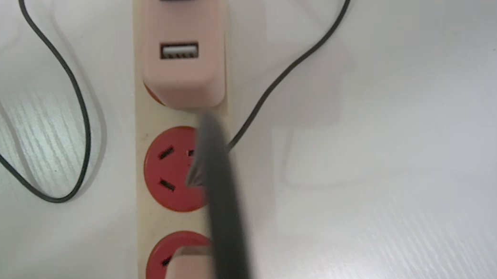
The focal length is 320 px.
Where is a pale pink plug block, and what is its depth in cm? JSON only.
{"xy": [185, 80], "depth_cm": 10.4}
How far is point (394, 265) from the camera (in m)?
0.165
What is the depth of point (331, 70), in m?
0.178
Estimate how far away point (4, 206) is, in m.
0.198
